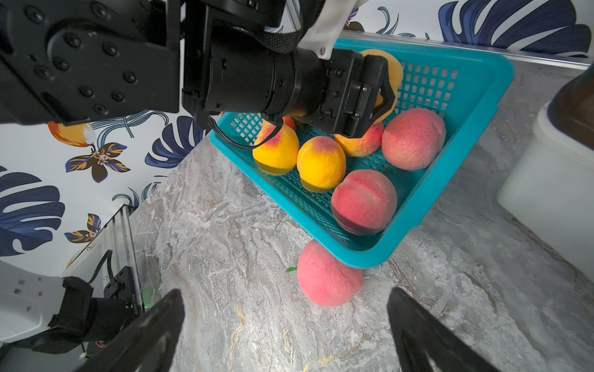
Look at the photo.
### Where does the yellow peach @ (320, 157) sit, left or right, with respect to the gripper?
right

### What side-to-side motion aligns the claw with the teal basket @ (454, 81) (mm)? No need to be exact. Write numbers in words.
two hundred two millimetres to the right

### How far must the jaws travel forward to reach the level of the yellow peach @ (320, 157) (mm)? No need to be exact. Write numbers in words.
two hundred nineteen millimetres

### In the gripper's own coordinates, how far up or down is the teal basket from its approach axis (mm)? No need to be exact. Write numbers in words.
seventy-six millimetres up

